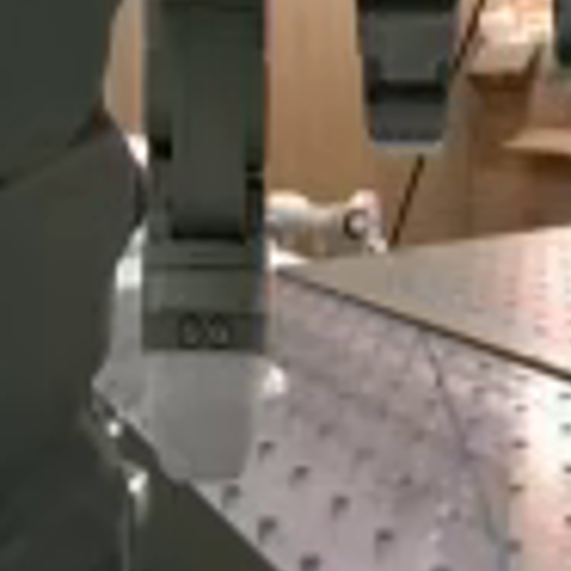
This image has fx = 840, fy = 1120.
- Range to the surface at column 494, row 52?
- 332cm
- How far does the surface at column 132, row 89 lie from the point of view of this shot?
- 270cm
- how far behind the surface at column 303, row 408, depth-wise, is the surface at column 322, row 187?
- 282cm
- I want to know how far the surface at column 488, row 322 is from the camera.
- 45cm
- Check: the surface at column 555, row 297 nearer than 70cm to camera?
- Yes
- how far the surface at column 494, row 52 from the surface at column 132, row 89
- 145cm
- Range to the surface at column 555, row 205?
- 315cm
